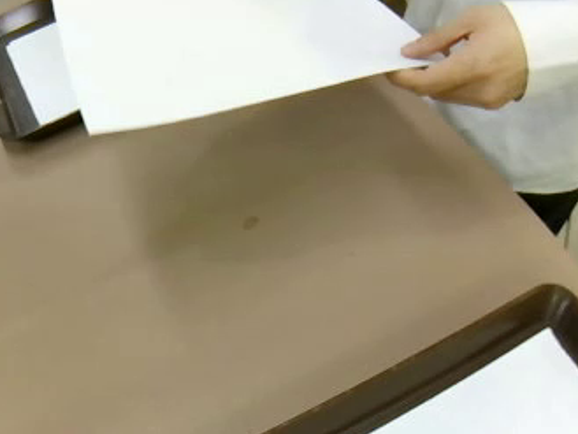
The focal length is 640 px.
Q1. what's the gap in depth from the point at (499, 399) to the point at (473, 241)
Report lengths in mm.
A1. ~100 mm.

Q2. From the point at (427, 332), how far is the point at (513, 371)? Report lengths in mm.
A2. ~78 mm.

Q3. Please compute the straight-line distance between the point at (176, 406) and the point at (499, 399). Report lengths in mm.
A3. ~255 mm.

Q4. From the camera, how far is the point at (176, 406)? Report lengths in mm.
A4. ~475 mm.

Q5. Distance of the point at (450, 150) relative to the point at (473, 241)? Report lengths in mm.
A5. ~114 mm.

